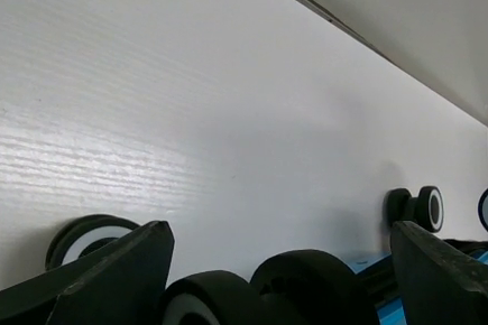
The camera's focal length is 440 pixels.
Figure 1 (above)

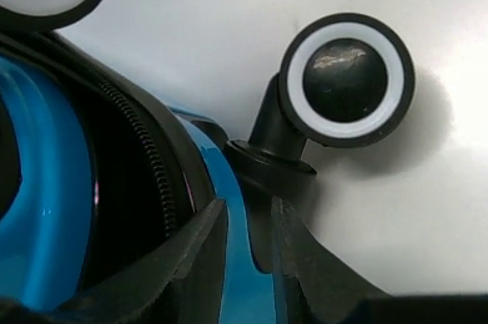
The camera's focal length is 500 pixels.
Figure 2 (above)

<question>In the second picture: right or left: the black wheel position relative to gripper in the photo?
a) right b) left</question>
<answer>a) right</answer>
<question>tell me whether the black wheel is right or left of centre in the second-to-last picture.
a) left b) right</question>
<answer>a) left</answer>
